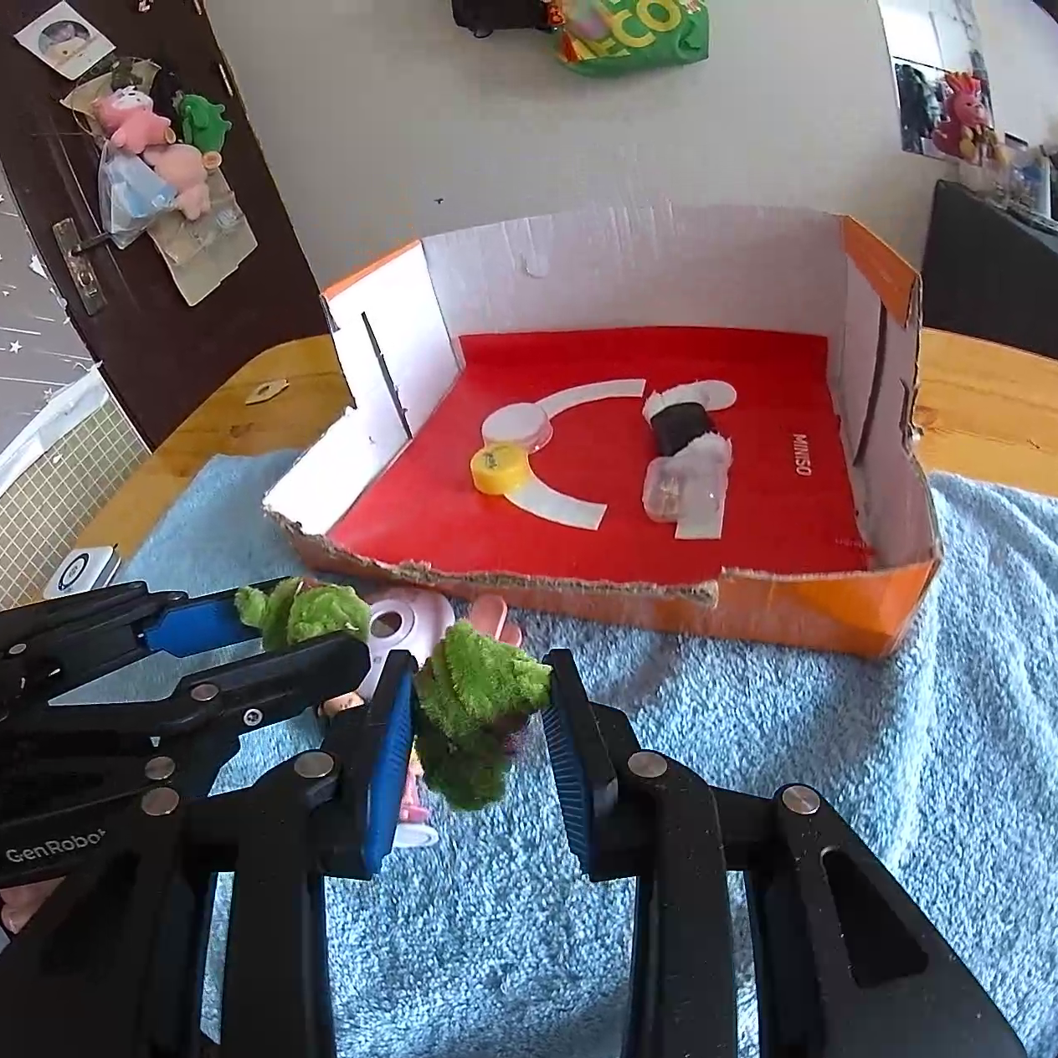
the cardboard box at (779,269) depth estimate (centimetres): 22.8
required jaw opening for the yellow cap (centimetres): 2.9
the yellow cap depth value (centimetres): 25.5
